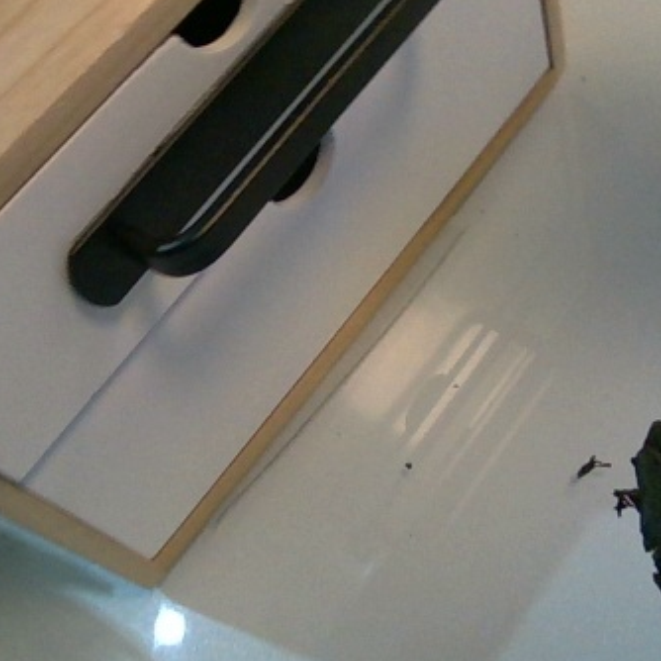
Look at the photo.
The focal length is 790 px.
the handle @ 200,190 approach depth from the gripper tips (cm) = 14.5
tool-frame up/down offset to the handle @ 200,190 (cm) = down: 2.9
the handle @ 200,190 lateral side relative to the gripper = left
